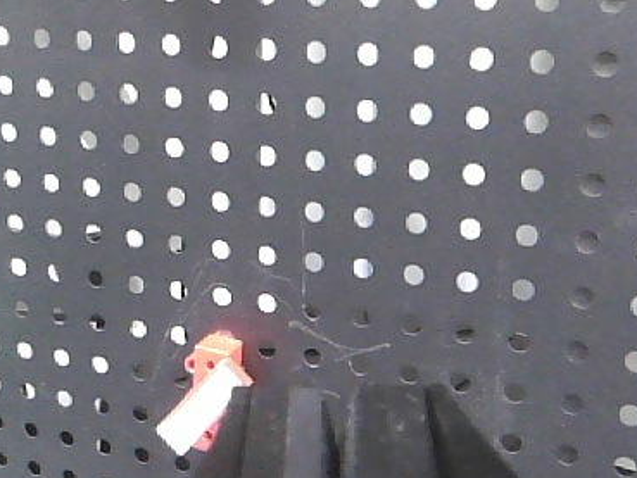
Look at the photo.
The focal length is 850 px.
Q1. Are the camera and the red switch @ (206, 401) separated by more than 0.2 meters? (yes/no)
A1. yes

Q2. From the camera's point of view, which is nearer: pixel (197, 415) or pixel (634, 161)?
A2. pixel (634, 161)

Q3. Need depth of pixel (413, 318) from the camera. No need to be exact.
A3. approx. 0.25 meters

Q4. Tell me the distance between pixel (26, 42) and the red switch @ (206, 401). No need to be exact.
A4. approx. 0.13 meters

